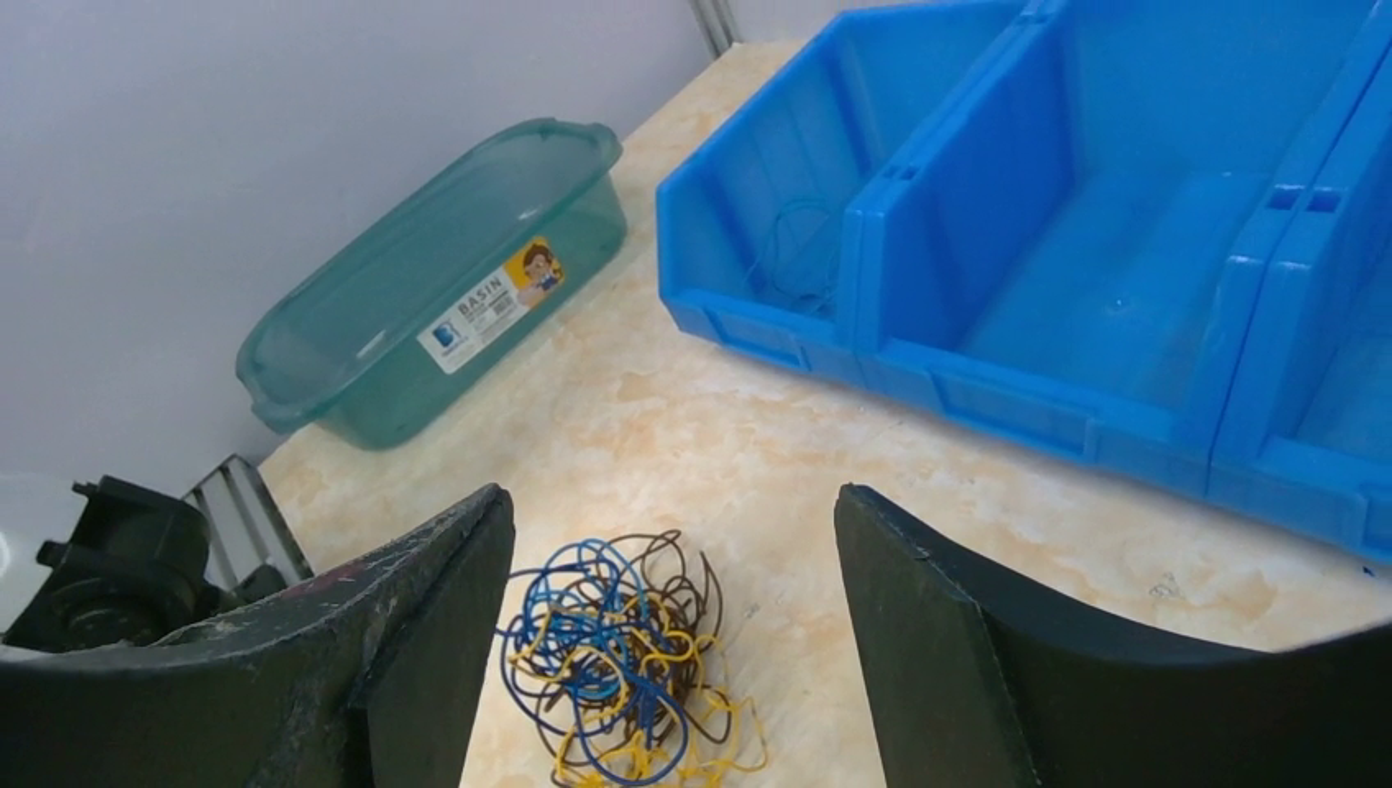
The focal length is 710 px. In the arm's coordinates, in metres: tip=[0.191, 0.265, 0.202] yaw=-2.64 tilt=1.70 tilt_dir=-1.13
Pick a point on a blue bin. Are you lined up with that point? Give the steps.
Blue bin: at (1302, 452)
Where the gripper would land, going straight down: below the picture
Offset right in the picture ≈ 0.165 m
Offset up in the picture ≈ 0.061 m
Picture right, in the arm's axes = (cos(yaw), sin(yaw)) = (cos(-2.64), sin(-2.64)) = (-0.877, -0.481)
Picture up, in the arm's axes = (-sin(yaw), cos(yaw)) = (0.481, -0.877)
Move = offset right × picture right + offset up × picture up = 0.165 × (-0.877, -0.481) + 0.061 × (0.481, -0.877) = (-0.115, -0.133) m
Goal = tip + move = (0.191, 0.265) + (-0.115, -0.133) = (0.076, 0.132) m
Distance to move = √((-0.115)² + (-0.133)²) = 0.176 m
Lined up (within 0.02 m)? 0.176 ≥ 0.02, so no
